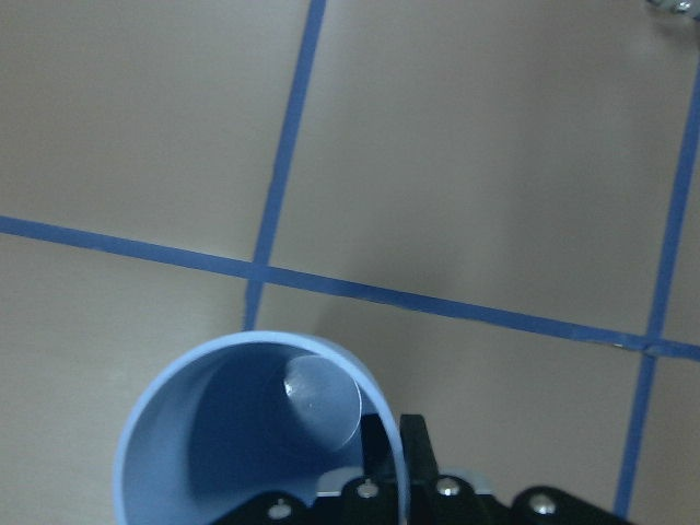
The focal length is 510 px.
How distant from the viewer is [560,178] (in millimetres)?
312

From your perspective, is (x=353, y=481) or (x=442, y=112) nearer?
(x=353, y=481)

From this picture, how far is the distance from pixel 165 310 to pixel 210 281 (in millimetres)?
31

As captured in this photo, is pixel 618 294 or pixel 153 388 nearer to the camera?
pixel 153 388

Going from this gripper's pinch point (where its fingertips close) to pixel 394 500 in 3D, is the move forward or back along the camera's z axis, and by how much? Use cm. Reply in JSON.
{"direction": "back", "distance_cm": 5.0}

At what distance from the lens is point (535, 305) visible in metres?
0.307

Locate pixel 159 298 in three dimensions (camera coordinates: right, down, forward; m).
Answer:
(-0.115, 0.020, 0.300)

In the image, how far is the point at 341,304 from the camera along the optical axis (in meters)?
0.304

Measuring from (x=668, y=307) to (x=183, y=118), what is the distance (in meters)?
0.318

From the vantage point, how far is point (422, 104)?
1.025 ft

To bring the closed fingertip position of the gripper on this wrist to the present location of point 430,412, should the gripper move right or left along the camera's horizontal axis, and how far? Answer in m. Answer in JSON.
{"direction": "right", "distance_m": 0.034}

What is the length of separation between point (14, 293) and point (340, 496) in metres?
0.272

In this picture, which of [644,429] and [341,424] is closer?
[341,424]

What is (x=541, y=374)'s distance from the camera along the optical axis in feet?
1.001

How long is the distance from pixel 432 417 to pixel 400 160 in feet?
0.511

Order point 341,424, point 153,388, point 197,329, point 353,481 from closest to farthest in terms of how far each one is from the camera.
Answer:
point 353,481
point 153,388
point 341,424
point 197,329

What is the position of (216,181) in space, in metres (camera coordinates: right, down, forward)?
(-0.083, -0.050, 0.306)

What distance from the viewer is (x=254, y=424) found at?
0.746 feet

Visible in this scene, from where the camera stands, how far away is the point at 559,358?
0.306 m

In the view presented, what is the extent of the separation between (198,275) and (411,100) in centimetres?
16.8

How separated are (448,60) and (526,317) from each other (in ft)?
0.541

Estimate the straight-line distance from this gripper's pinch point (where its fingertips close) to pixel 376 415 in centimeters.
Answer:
1.2

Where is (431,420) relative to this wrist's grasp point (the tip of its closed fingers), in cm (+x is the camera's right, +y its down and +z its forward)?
(3.4, 3.5, 14.1)

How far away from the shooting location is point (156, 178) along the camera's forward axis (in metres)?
0.305

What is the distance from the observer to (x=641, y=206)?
31.3cm

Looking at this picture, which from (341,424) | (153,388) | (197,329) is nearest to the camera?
(153,388)

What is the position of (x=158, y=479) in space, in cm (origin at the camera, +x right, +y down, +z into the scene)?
(-6.1, 6.7, 15.8)
